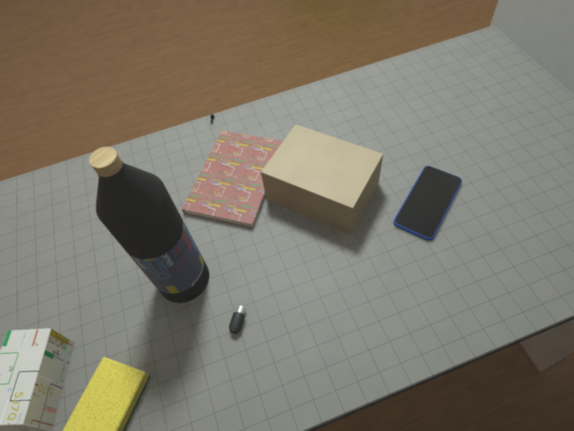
**Depth estimate for the book seen at (232, 179), please.**
813 millimetres

**How far away from the viewer does the box seen at (322, 177) sit?**
711 millimetres

**In this image, which is closer: the phone seen at (427, 202) or the plug seen at (237, 320)?**
the plug

**Distance to pixel (355, 128) exceeds distance to pixel (188, 292) by how much?**
206 millimetres

**Say the depth of pixel (282, 30).**
2446 millimetres

**Estimate the camera's range to pixel (443, 364).**
611 millimetres

